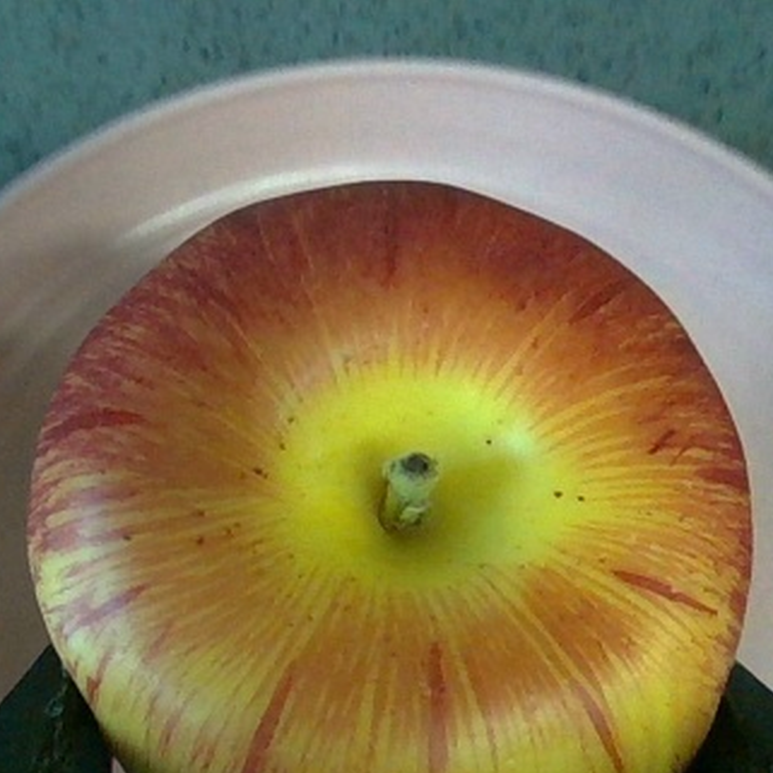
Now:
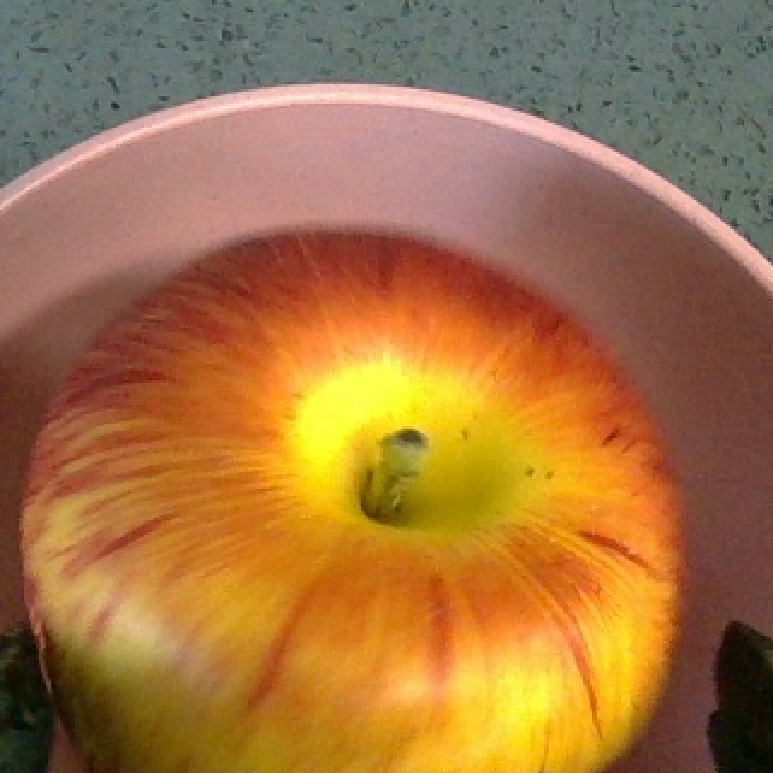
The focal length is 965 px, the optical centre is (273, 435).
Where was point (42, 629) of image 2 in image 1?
on the gripper
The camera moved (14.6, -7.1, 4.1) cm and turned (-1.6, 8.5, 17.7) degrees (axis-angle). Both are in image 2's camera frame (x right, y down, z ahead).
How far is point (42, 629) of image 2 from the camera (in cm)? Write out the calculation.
Match in image 1: it moves with the camera, so can't triangulate
Estimated depth ≈ 9.4 cm
